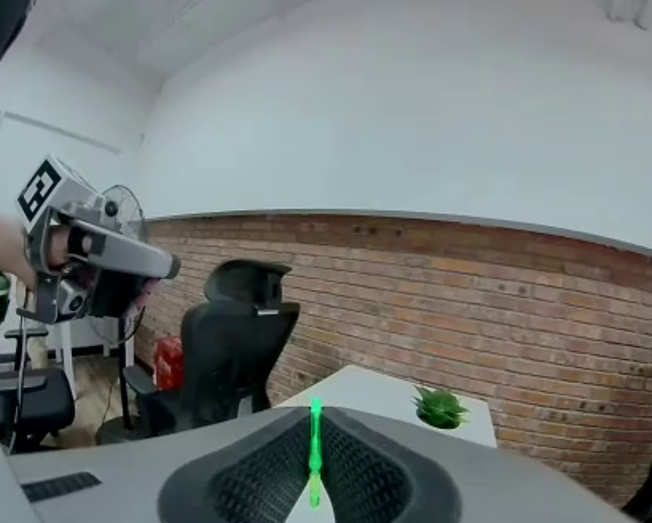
Say the depth of the spot at (313, 90). Answer in a sentence.
=> The camera sees the spot at (313, 90) at a depth of 47 inches.
what's the real distance the spot at (255, 198) to the spot at (180, 257)
Answer in a sentence.
=> The direct distance between the spot at (255, 198) and the spot at (180, 257) works out to 37 inches.
How much more distant from the viewpoint is the spot at (180, 257) than the spot at (400, 78)? Answer in a sentence.
=> The spot at (180, 257) sits deeper in the scene than the spot at (400, 78), by 30 inches.
Tell me if the spot at (378, 112) is beyond 90 inches from the camera. True or false?
=> false
how far away is the spot at (310, 243) from the camera in this shot
Answer in a sentence.
=> In camera coordinates, the spot at (310, 243) has a depth of 49 inches.
